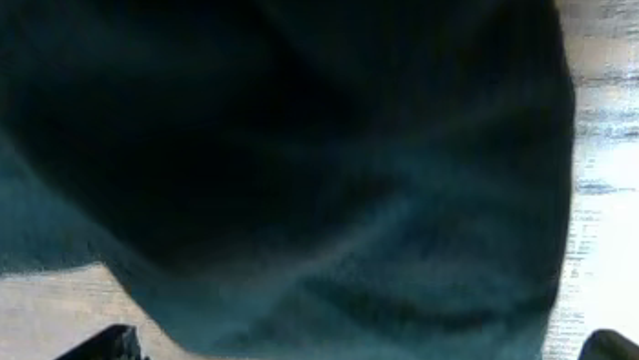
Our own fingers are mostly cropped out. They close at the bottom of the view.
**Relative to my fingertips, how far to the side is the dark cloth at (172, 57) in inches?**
Left by 1.0 inches.

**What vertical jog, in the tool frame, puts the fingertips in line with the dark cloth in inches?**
Up by 1.9 inches.

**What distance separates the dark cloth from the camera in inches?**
3.2 inches.

